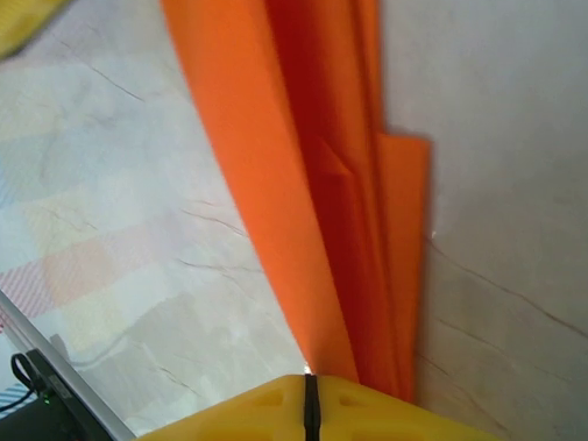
Input: how far away is the surface at [468, 168] from the camera in this shot
Measure in mm. Tell me briefly.
Output: Roughly 64 mm from the viewpoint.
Input: how far away is the surface at [358, 56] from the camera in this shot
Measure in mm. Tell me briefly.
Output: Roughly 64 mm from the viewpoint.
Input: how far away is the surface at [55, 136] from the camera in this shot
Measure in mm. Tell me briefly.
Output: Roughly 188 mm from the viewpoint.
Input: how far away is the surface at [392, 107] from the camera in this shot
Measure in mm. Tell me briefly.
Output: Roughly 69 mm from the viewpoint.
Input: how far away is the surface at [296, 289] from the camera in this shot
Measure in mm. Tell me briefly.
Output: Roughly 84 mm from the viewpoint.
Input: how far away is the surface at [354, 222] from the camera in this shot
Measure in mm. Tell me briefly.
Output: Roughly 71 mm from the viewpoint.
